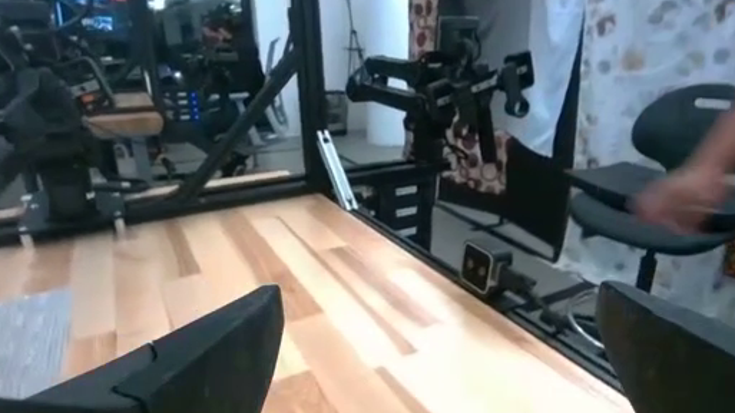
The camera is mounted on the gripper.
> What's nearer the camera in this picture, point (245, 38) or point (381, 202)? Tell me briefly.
Point (381, 202).
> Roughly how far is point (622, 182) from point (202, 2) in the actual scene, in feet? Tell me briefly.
Roughly 10.6ft in a straight line.
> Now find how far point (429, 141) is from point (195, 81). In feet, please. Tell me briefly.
About 8.3ft, straight-line.
